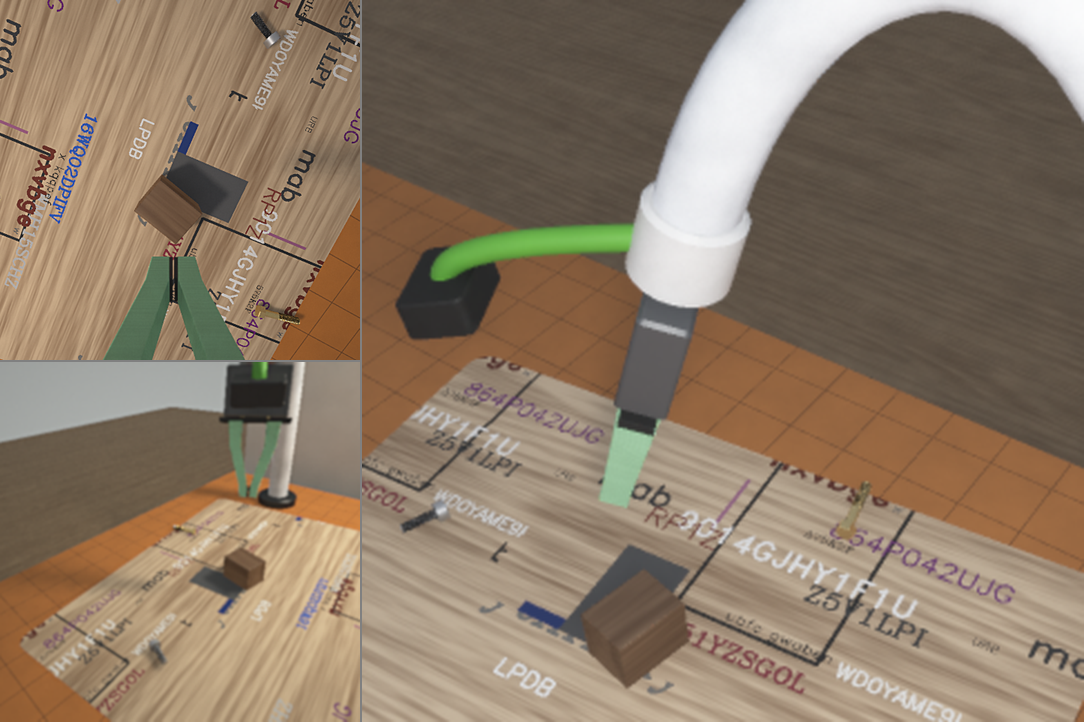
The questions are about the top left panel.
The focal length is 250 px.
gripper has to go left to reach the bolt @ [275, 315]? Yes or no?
no
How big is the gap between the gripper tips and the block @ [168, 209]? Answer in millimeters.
105 mm
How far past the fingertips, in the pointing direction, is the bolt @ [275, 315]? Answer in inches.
3.6 in
